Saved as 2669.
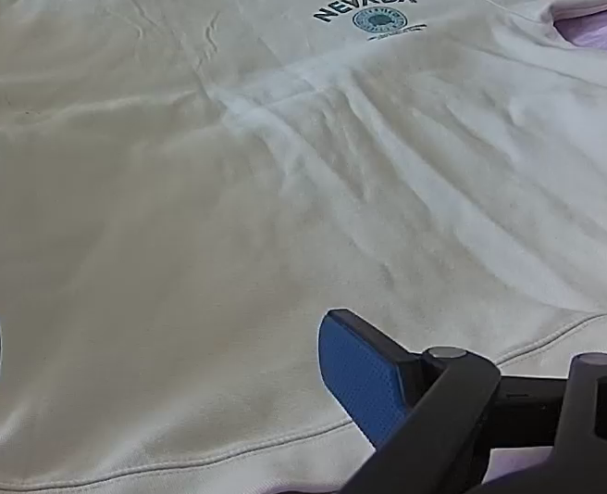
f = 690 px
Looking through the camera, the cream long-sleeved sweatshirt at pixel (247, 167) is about 0.416 metres away.
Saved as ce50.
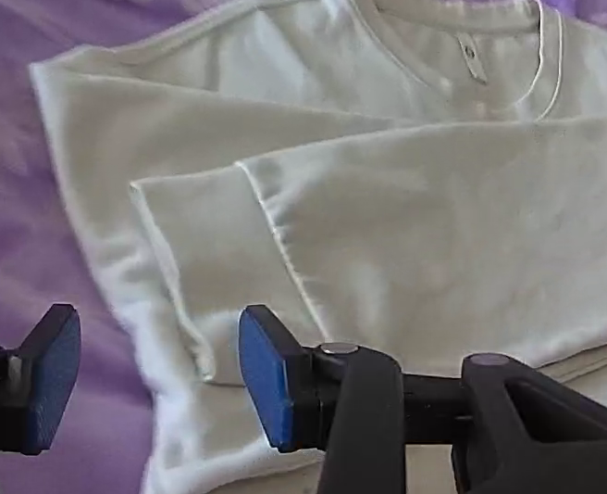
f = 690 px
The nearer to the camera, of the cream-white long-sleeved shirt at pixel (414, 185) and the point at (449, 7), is the cream-white long-sleeved shirt at pixel (414, 185).
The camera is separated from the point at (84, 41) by 0.329 metres.
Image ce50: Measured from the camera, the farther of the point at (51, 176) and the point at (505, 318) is the point at (505, 318).
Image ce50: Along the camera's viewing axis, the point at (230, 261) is 0.295 metres out.
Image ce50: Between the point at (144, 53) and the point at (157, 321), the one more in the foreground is the point at (157, 321).
